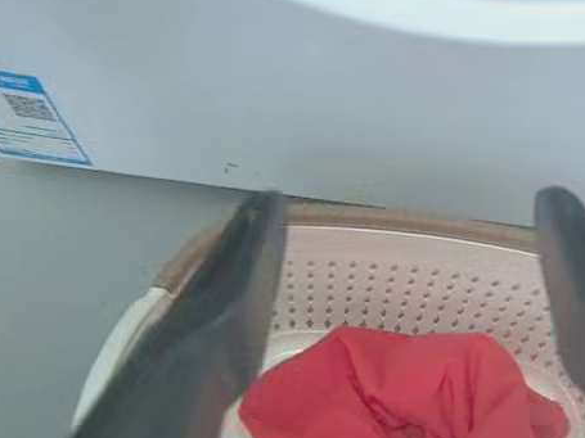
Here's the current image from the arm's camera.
For pixel (410, 407) versus pixel (163, 212), the deeper object is pixel (163, 212).
Pixel (79, 341) is at a depth of 49.5cm.
Along the camera's viewing axis, pixel (22, 382) is 48.5cm out.
